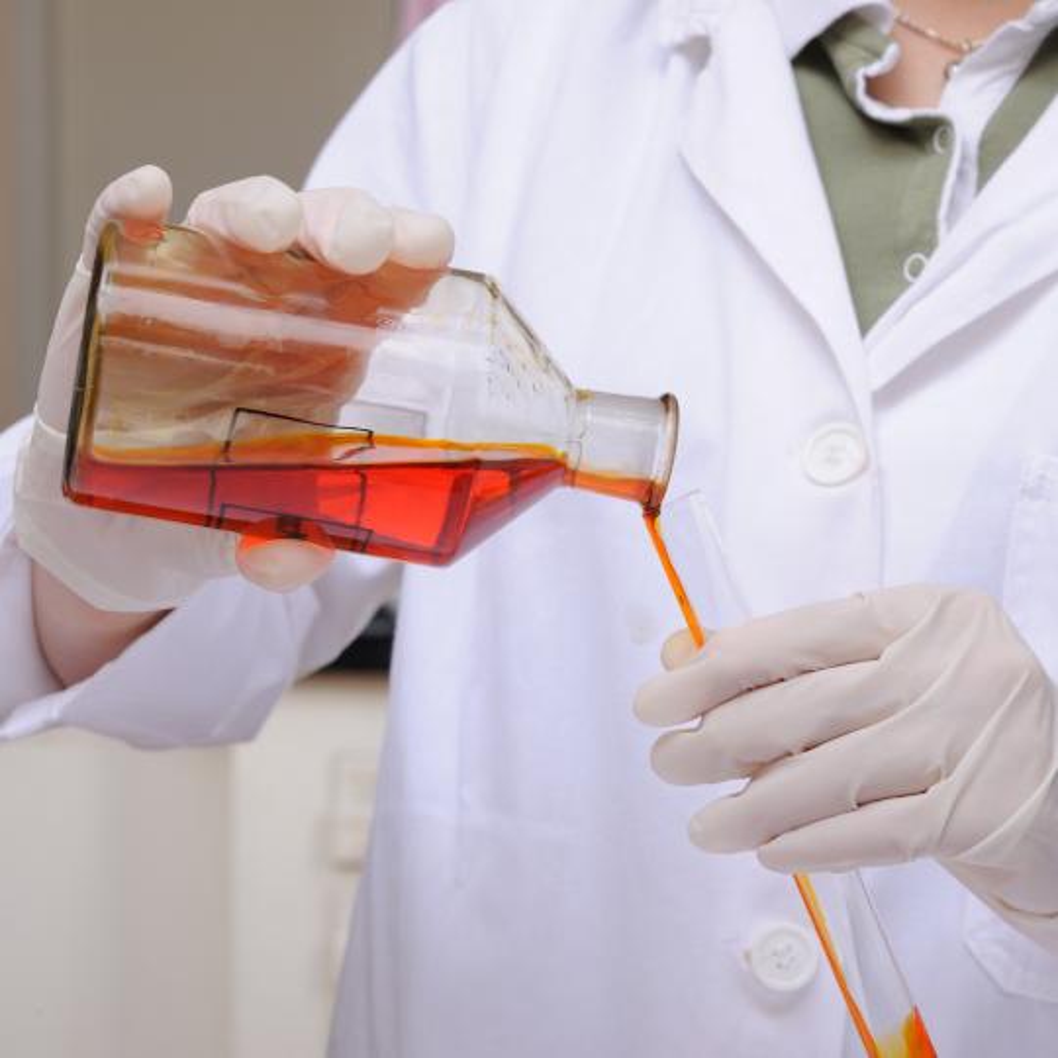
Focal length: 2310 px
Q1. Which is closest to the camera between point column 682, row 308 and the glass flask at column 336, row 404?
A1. The glass flask at column 336, row 404 is in front.

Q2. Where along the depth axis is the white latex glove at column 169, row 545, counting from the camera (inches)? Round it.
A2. The camera is 24 in from the white latex glove at column 169, row 545.

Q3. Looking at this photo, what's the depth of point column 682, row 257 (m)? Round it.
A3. I'd estimate 0.71 m.

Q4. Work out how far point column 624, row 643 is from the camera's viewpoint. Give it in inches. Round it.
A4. 27 in or so.

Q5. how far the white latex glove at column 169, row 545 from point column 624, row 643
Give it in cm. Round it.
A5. Roughly 15 cm.

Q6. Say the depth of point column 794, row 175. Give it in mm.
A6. I'd estimate 690 mm.

